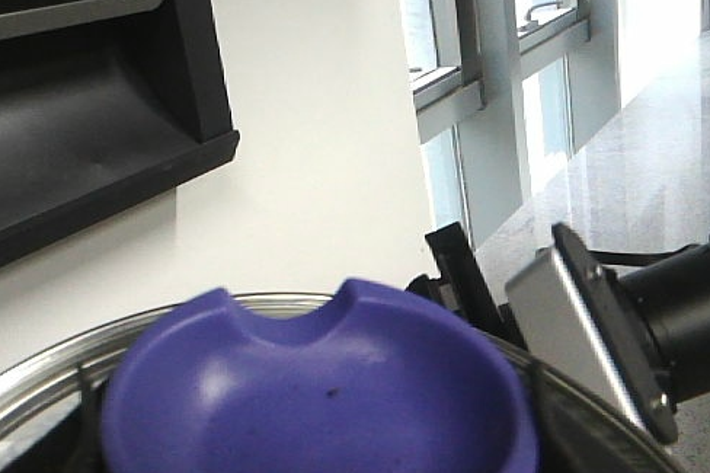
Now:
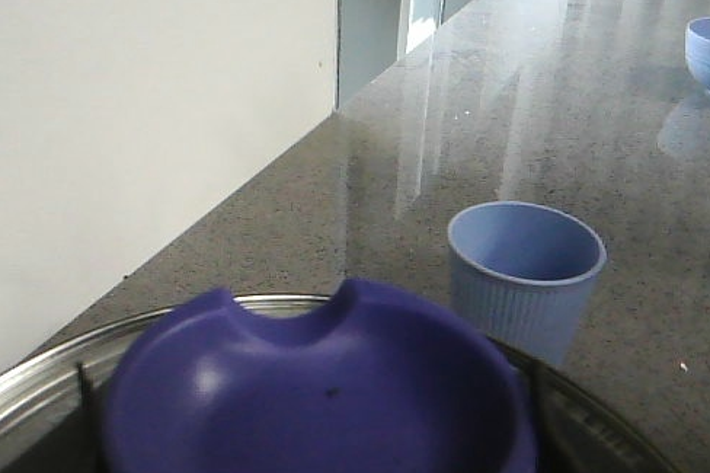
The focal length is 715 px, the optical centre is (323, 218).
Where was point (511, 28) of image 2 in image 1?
[609, 180]
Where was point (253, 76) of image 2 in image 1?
[362, 275]
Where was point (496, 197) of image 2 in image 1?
hidden
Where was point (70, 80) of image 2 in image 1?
hidden
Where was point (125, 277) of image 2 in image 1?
hidden
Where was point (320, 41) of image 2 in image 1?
[419, 232]
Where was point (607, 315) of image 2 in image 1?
hidden
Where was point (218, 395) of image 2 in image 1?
moved
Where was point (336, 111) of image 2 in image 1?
hidden
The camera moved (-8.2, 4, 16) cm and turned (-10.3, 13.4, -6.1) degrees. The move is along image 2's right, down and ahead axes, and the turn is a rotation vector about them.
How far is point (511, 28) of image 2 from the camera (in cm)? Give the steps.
Match in image 1: (609, 180)
Lens distortion: small
Without the rotation = (609, 180) rotated by (10.3, -13.4, 6.1) degrees = (441, 76)
Disparity in x = 441 - 511 = -70 px
Pixels from centre = 441 - 323 = 118 px
Depth = (focal length · move right - pixels from centre · move ahead) / disparity = (715 · (-8.2) - 118 · 16) / (-70) = (-5863 - 1888) / (-70) = -7751 / (-70) = 110.7 cm
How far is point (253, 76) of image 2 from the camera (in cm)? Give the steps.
Match in image 1: (362, 275)
Lens distortion: small
Without the rotation = (362, 275) rotated by (10.3, -13.4, 6.1) degrees = (194, 140)
Disparity in y = 140 - 76 = 64 px
Pixels from centre = 140 - 218 = -78 px
Depth = (focal length · move down - pixels from centre · move ahead) / disparity = (715 · 4 - (-78) · 16) / 64 = (2860 - (-1248)) / 64 = 4108 / 64 = 64.2 cm
